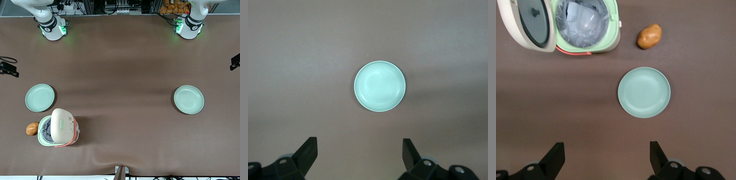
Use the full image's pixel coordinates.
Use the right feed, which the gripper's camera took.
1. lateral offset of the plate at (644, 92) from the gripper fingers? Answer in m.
Right by 0.112 m
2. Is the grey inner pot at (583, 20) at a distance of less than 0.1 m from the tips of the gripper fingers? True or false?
False
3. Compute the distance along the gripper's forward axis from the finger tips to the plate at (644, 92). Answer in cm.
41.4 cm
